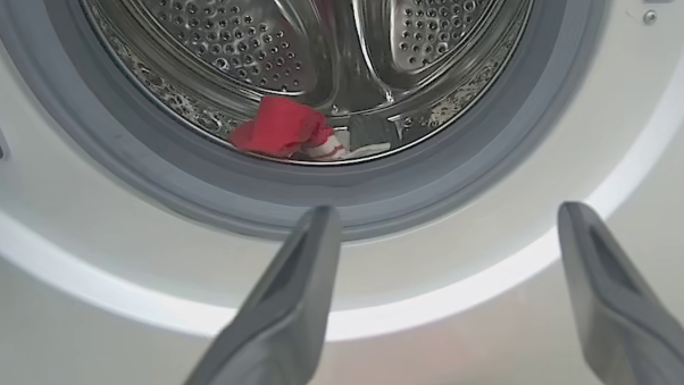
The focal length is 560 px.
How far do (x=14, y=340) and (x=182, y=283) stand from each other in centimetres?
9.7

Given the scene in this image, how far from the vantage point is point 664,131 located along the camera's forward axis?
30.7 centimetres

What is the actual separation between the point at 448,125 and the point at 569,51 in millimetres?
89

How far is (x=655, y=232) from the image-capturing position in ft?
1.139

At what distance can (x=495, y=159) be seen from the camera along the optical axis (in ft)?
1.062

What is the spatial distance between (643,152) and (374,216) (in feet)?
0.564

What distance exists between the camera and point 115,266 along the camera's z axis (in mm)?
358

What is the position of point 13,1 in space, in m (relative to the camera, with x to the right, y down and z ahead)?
(-0.147, -0.087, 0.266)

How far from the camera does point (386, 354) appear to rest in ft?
1.298

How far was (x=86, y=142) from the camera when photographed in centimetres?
30.9

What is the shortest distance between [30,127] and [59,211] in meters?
0.052

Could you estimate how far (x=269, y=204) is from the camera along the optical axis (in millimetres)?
346

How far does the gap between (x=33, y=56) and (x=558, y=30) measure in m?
0.262

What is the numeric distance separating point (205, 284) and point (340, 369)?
4.31 inches

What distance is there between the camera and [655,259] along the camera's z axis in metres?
0.363

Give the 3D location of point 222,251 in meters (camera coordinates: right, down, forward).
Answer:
(-0.070, 0.036, 0.361)

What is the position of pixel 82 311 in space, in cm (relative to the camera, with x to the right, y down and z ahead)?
(-14.5, 6.7, 35.4)

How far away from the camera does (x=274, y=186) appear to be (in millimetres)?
358
